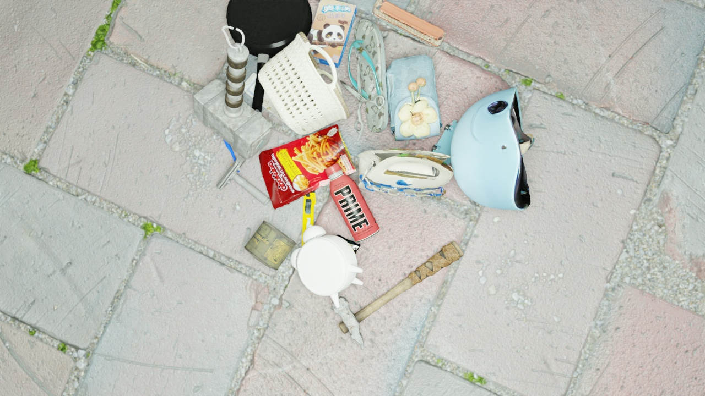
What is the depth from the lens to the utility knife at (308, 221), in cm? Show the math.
Edges: (304, 195), (303, 243)
Actual size parallel to the image plane ≈ 11.0 cm
Size in pixels = √((304 − 303)² + (243 − 195)²) = 48 px
Focal length ≈ 510 px
Depth = focal length × actual size ÷ size in pixels = 510 × 11.0 ÷ 48 = 116.9 cm
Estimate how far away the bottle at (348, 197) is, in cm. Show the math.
Edges: (330, 166), (368, 237)
Actual size parallel to the image plane ≈ 17.8 cm
Size in pixels = √((368 − 330)² + (237 − 166)²) = 81 px
Depth = focal length × actual size ÷ size in pixels = 510 × 17.8 ÷ 81 = 112.1 cm
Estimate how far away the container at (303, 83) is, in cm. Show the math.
Edges: (293, 40), (345, 119)
Actual size parallel to the image plane ≈ 20.2 cm
Size in pixels = √((345 − 293)² + (119 − 40)²) = 95 px
Depth = focal length × actual size ÷ size in pixels = 510 × 20.2 ÷ 95 = 108.4 cm
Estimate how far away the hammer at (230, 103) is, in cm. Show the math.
Edges: (223, 26), (260, 150)
Actual size parallel to the image plane ≈ 26.5 cm
Size in pixels = √((260 − 223)² + (150 − 26)²) = 129 px
Depth = focal length × actual size ÷ size in pixels = 510 × 26.5 ÷ 129 = 104.8 cm
